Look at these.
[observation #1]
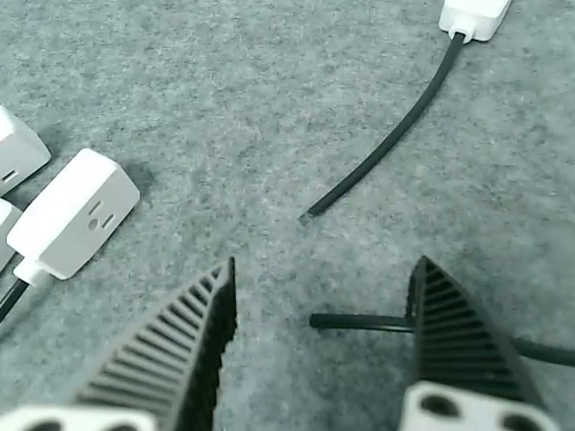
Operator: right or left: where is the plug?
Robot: Left.
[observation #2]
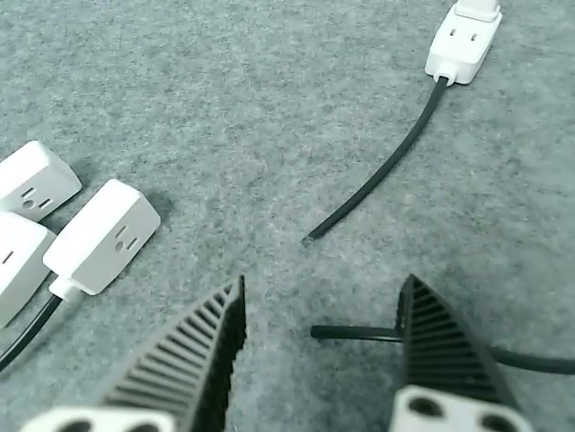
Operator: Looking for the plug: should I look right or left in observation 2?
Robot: Left.
